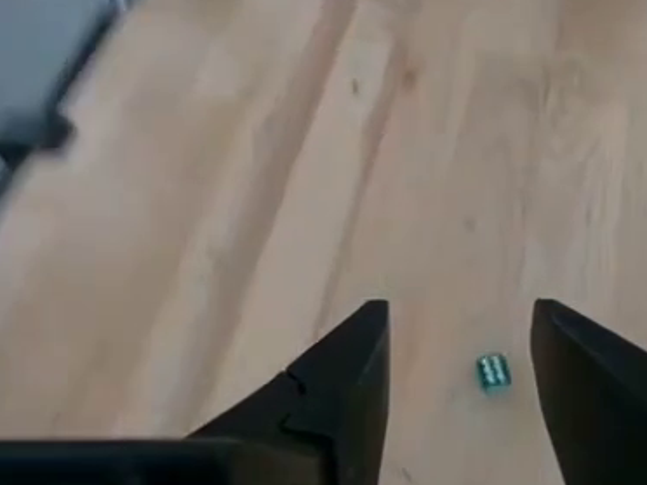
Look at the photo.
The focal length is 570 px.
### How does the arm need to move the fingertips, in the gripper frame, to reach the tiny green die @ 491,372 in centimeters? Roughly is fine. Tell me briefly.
3 centimeters right, 10 centimeters down and 13 centimeters forward in the hand's frame.

